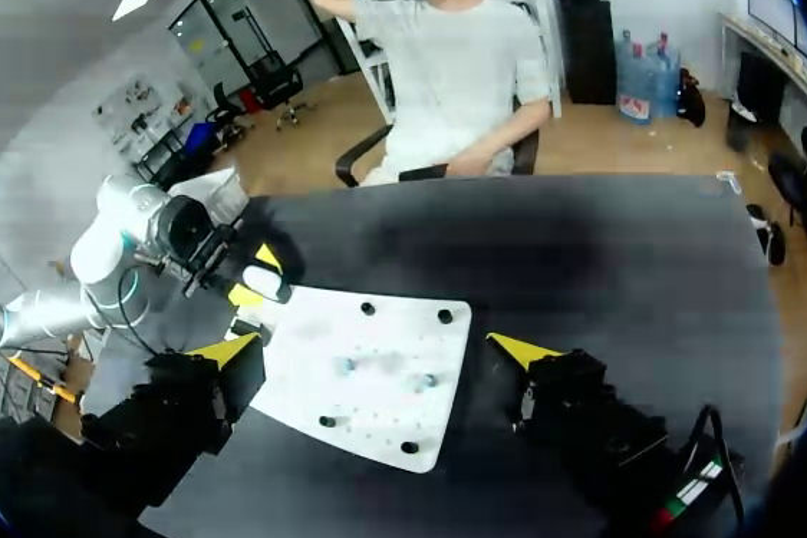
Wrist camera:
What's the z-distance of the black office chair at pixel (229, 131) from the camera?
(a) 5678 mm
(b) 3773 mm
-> b
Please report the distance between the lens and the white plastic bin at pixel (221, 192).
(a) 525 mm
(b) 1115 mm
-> a
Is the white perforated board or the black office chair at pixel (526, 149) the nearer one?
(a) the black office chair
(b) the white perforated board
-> b
